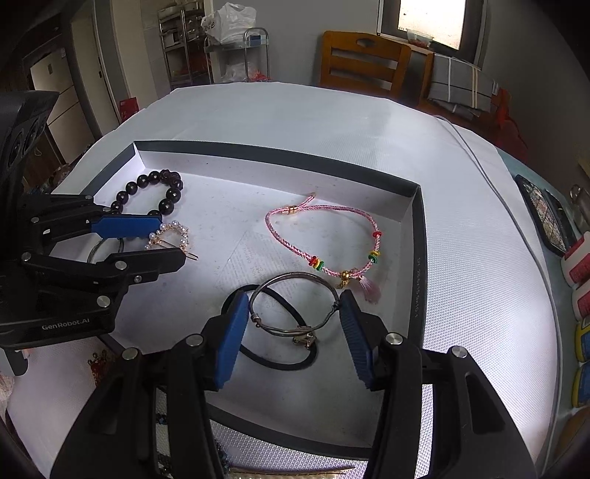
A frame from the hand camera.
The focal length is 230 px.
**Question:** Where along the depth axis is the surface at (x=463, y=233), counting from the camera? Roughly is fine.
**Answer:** Roughly 170 mm from the viewpoint.

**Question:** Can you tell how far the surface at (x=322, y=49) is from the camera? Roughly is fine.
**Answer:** It's roughly 827 mm from the lens.

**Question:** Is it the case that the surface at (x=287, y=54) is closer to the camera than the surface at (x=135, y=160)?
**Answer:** No

